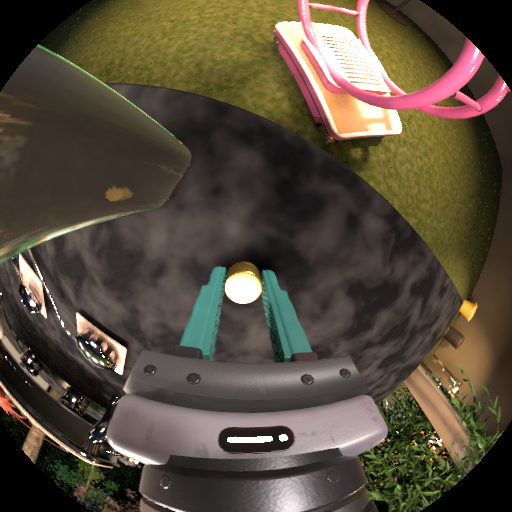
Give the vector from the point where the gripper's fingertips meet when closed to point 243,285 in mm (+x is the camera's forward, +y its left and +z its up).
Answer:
(-18, -1, -5)

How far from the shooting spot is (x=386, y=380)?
29.0 centimetres

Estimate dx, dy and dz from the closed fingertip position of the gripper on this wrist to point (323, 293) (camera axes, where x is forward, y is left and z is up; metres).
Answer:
(0.016, -0.083, -0.021)

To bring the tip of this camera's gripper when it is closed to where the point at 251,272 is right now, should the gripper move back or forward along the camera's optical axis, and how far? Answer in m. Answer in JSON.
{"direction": "back", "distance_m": 0.021}

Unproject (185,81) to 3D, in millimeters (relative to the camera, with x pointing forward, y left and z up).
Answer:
(618, 383, 949)

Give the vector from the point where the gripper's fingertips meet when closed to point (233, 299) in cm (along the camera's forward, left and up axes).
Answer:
(-1.5, 0.8, -1.8)

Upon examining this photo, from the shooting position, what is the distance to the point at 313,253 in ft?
0.549

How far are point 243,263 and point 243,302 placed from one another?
0.034 metres

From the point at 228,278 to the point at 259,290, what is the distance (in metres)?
0.028

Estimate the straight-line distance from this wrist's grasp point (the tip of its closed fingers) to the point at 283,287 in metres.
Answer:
0.041

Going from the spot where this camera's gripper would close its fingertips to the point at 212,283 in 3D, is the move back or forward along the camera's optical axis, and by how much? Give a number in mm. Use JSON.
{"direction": "back", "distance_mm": 38}

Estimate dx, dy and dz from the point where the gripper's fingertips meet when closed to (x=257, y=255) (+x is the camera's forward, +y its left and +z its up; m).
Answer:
(-0.003, -0.013, 0.020)

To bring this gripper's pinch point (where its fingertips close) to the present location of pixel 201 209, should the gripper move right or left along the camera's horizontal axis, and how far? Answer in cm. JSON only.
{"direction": "left", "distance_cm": 3.5}

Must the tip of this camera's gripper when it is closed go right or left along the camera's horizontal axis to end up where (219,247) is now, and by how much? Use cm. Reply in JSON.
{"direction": "left", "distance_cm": 2.1}

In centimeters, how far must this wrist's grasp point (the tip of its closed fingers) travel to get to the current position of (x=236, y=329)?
6.7

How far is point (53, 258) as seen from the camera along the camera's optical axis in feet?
0.472

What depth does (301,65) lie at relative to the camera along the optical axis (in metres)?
0.496

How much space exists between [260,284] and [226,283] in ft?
0.091

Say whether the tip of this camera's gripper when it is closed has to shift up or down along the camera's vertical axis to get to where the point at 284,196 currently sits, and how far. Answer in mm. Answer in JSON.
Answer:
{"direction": "up", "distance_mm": 70}

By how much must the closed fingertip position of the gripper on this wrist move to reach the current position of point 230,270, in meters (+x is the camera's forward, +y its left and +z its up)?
(-0.010, 0.011, 0.007)
